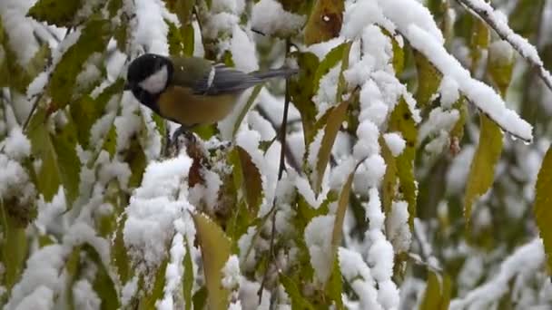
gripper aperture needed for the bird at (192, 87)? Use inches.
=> 2.5 in
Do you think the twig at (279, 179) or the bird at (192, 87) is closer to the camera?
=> the twig
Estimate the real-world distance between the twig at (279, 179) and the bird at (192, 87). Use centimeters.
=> 35.9 cm
